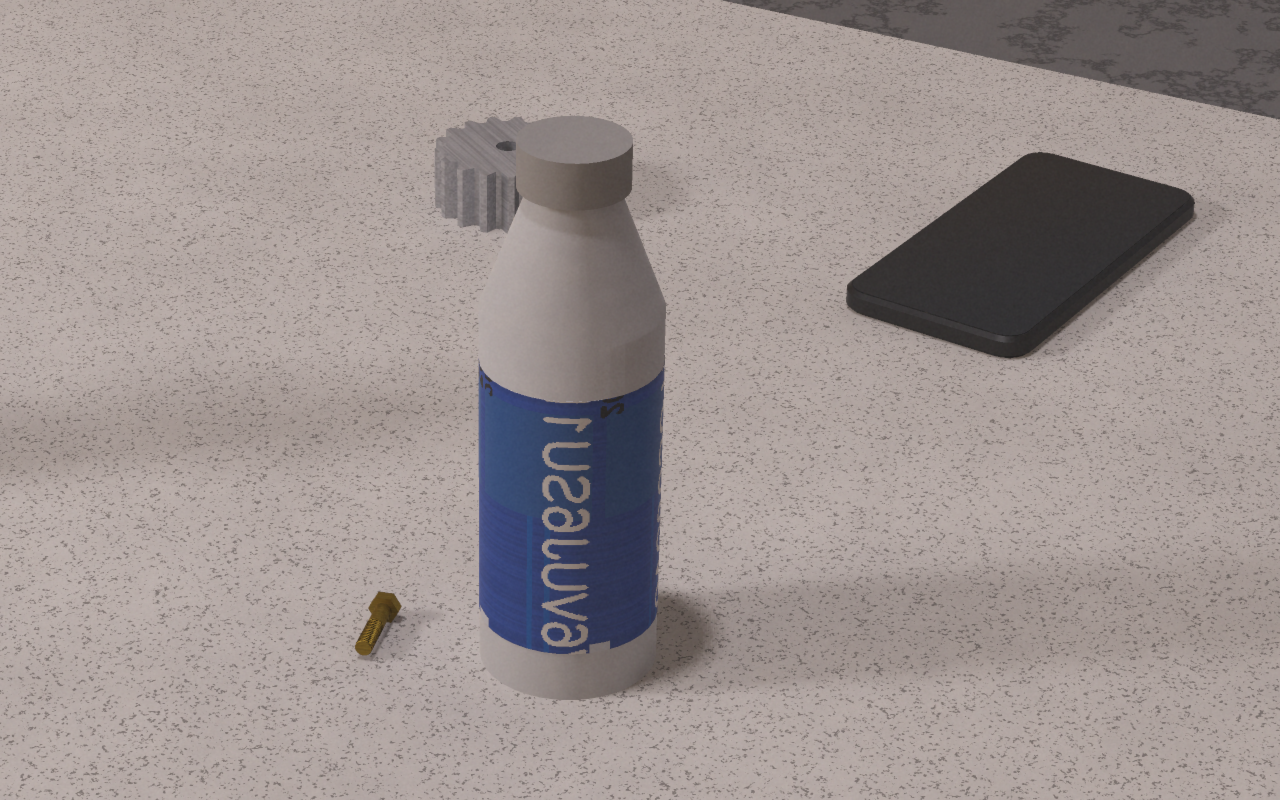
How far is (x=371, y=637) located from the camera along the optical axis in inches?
33.93

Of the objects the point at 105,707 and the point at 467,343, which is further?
the point at 467,343

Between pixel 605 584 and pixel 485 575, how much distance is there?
0.116ft

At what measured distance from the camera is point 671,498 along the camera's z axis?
0.94m

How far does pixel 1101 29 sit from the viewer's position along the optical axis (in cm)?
322.0

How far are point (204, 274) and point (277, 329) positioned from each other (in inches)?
1.94

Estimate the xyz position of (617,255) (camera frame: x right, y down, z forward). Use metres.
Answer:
(-0.006, -0.037, 0.796)

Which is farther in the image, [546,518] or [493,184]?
[493,184]

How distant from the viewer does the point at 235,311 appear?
1044 mm

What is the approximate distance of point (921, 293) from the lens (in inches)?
41.30

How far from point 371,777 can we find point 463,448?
175mm

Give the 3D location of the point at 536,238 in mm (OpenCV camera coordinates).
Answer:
(-26, -41, 793)

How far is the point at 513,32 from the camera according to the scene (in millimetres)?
1266

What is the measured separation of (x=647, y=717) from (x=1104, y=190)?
36.7 centimetres

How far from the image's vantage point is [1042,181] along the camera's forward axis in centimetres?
113.0

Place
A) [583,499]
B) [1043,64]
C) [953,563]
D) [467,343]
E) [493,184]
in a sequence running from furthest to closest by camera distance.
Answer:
[1043,64] > [493,184] > [467,343] > [953,563] > [583,499]

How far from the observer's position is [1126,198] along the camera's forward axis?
3.672 ft
